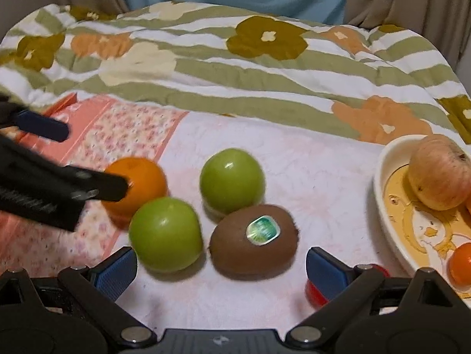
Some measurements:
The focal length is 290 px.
compared to the kiwi, the apple is more to the right in this shot.
The vertical direction in the picture that takes the apple to the kiwi is down.
